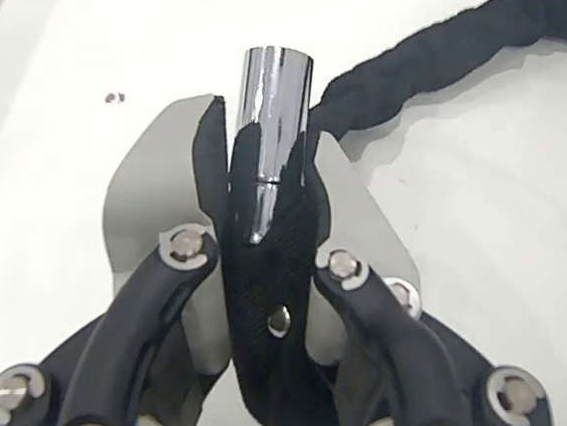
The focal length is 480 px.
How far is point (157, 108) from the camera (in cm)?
20.4
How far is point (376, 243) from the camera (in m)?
0.10
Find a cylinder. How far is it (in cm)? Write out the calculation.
Position in the image: (270, 140)
Opposite edges: (262, 240), (277, 46)
Span in pixels = √((277 - 262)² + (240 - 46)²) = 195 px
Actual span ≈ 5.1 cm
Depth = focal length · actual span / span in pixels = 480 · 5.1 / 195 = 12.6 cm
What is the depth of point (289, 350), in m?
0.11
